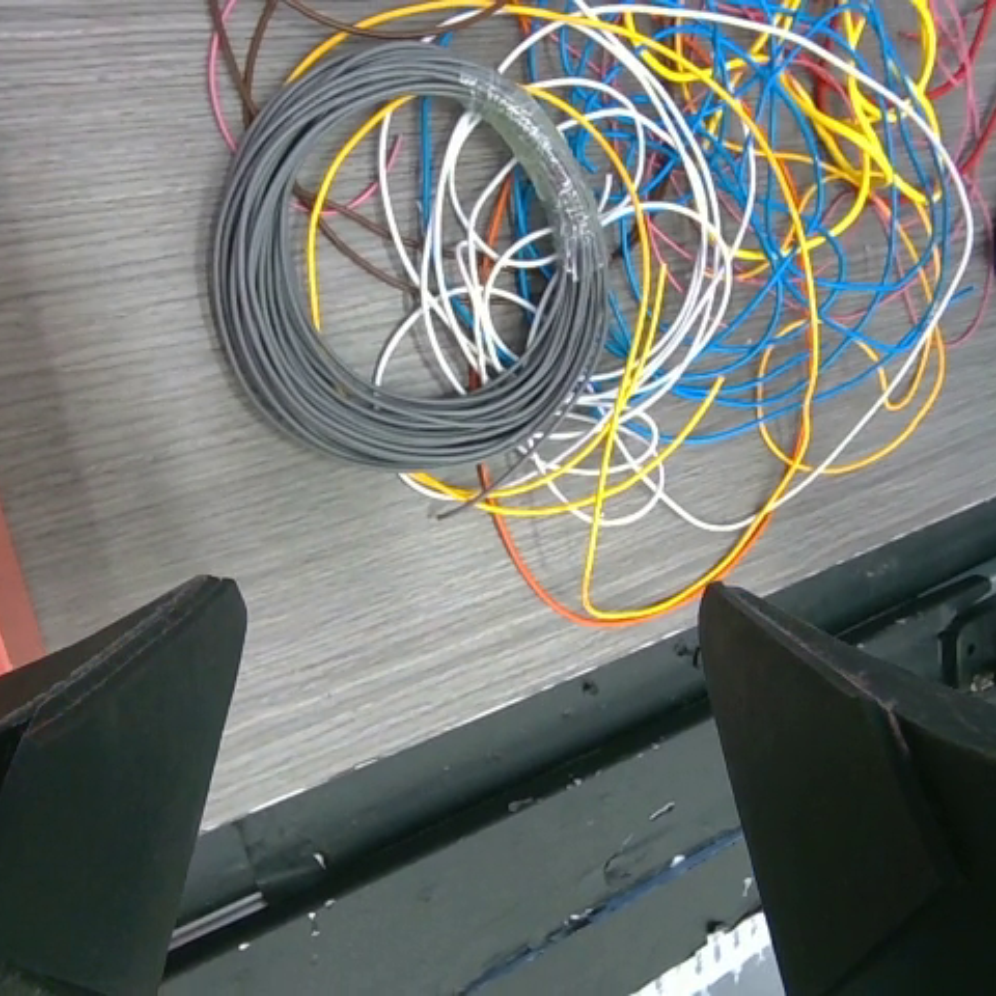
The gap from the gripper tips to the neat grey coil located at (413, 270) is around 132 mm.
